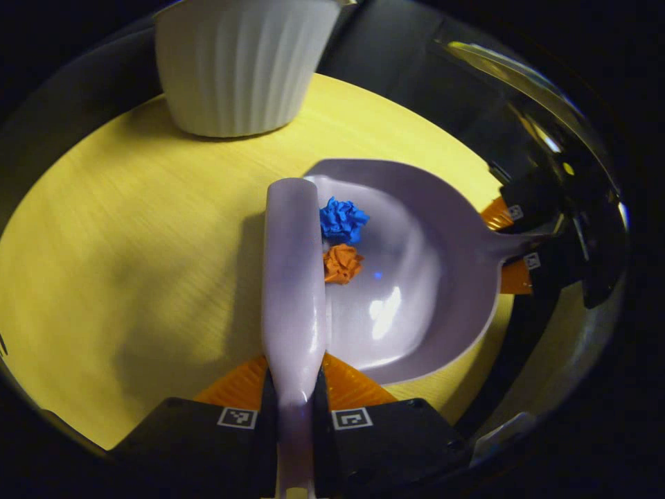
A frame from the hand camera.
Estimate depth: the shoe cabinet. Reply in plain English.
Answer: No shoe cabinet in view, so I can't say.
Find the depth of the point at [368, 407]. Reply in plain English.
Answer: Approximately 2.7 inches.
how far apart the orange ball near [343, 263] and the point at [115, 316]
Reply in plain English.
Answer: Approximately 9.0 inches.
Estimate depth: the small lilac broom near [292, 278]. Reply in plain English.
Answer: It's 4.6 inches away.
